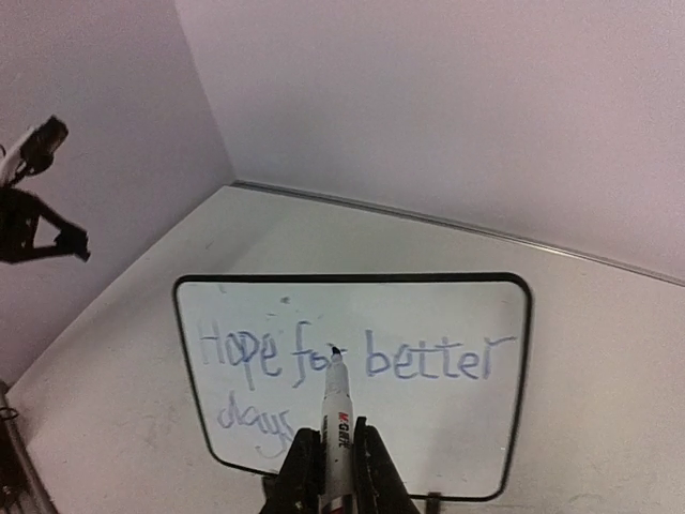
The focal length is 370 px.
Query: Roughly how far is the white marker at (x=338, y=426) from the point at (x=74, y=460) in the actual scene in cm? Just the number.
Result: 52.4
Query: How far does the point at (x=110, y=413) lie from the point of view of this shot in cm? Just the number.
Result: 43.7
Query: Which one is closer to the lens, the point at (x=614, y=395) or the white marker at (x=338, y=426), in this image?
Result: white marker at (x=338, y=426)
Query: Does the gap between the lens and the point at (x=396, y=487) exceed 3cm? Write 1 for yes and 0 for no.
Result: 1
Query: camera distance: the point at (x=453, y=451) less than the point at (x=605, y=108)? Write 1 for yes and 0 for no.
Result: 1
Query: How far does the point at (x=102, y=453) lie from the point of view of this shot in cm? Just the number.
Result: 38.8
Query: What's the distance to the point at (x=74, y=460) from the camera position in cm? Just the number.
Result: 37.9
